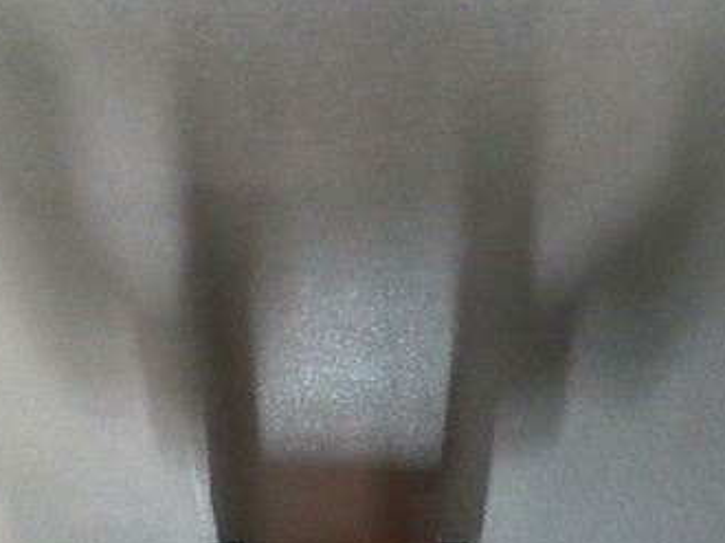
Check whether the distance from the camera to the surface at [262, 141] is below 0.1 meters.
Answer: no
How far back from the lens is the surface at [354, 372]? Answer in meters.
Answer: Roughly 0.15 meters from the viewpoint.
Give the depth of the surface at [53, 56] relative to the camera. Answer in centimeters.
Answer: It's roughly 13 centimeters from the lens.
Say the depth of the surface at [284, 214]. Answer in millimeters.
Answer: It's about 137 millimeters away.
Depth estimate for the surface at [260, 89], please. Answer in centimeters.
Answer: I'd estimate 13 centimeters.
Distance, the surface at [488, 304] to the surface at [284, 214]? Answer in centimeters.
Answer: It's about 4 centimeters.
